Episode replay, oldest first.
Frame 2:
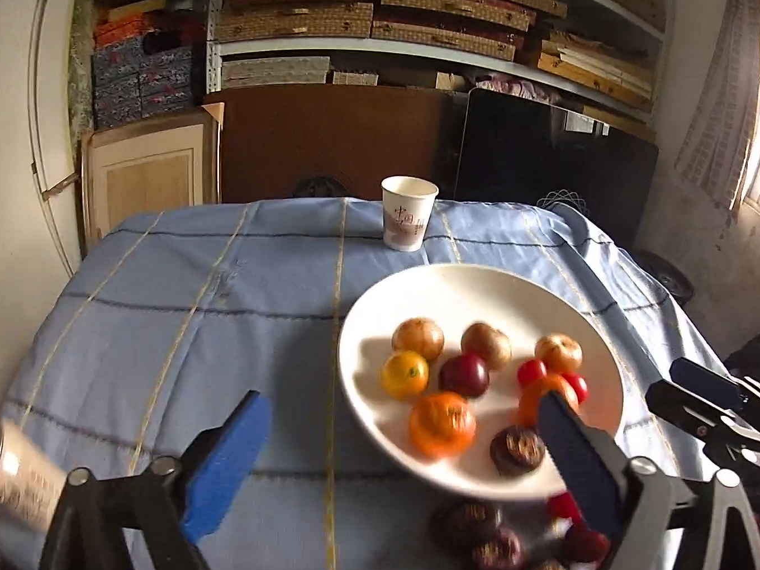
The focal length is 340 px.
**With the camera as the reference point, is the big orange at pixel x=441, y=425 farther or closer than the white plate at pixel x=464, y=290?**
closer

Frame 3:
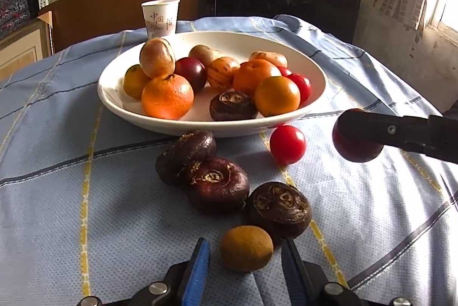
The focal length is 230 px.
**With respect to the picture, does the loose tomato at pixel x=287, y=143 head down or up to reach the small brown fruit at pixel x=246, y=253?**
down

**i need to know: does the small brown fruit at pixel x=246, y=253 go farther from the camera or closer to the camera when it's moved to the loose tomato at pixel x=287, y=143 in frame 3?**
farther

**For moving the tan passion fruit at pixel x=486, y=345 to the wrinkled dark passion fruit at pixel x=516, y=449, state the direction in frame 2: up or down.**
down

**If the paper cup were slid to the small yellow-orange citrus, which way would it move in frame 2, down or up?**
down

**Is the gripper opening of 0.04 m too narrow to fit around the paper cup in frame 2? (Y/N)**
Y

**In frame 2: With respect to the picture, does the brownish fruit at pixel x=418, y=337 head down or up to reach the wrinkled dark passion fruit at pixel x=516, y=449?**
down

